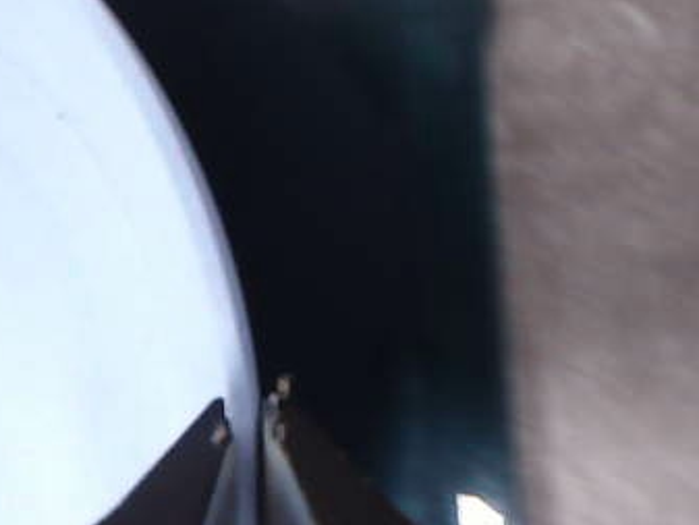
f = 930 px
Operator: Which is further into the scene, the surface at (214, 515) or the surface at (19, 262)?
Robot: the surface at (19, 262)
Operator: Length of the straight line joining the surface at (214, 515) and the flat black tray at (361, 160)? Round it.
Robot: 7 cm
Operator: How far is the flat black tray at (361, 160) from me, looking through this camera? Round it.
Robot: 15 cm
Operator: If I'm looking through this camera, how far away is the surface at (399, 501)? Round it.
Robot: 15 cm
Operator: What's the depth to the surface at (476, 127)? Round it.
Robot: 14 cm
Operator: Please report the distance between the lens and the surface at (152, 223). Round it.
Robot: 14 cm
